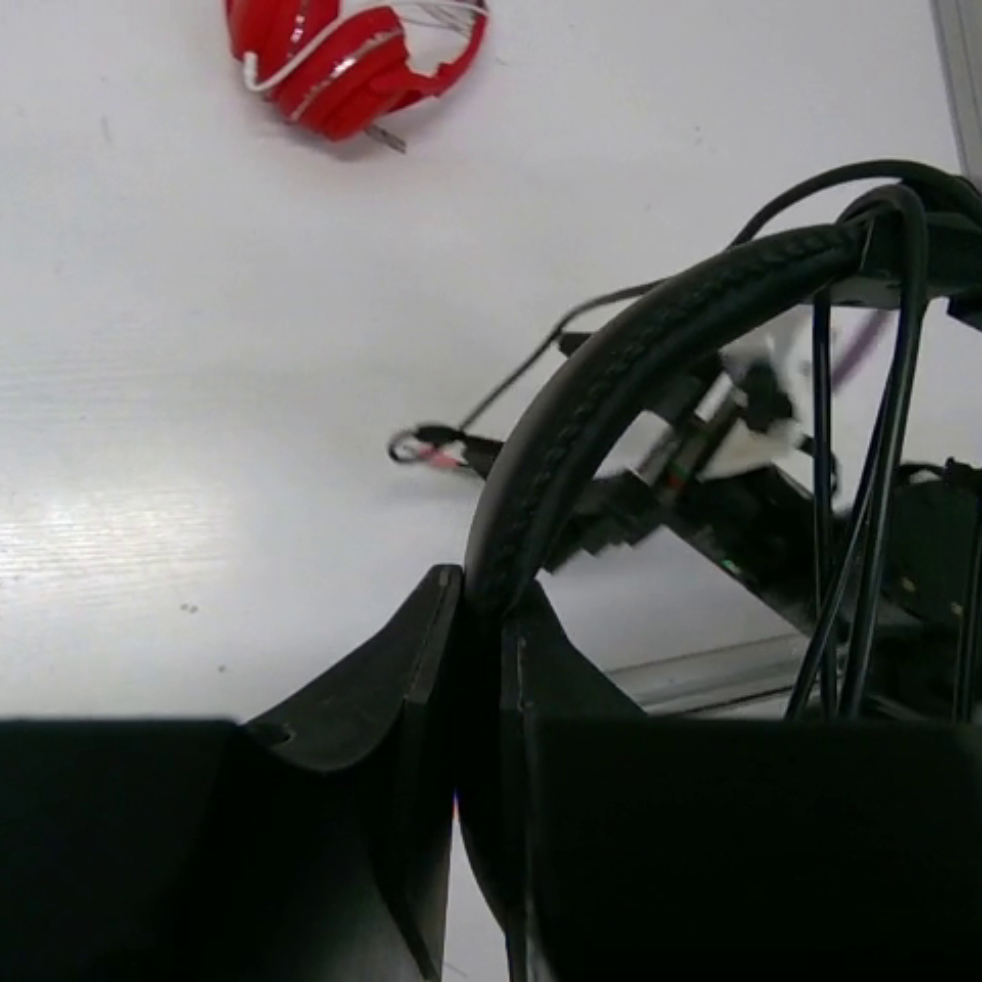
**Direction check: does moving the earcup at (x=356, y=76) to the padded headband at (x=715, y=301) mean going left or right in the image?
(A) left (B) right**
(B)

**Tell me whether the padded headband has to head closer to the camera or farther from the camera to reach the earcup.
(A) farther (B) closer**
(A)

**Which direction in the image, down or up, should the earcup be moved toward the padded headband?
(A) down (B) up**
(A)

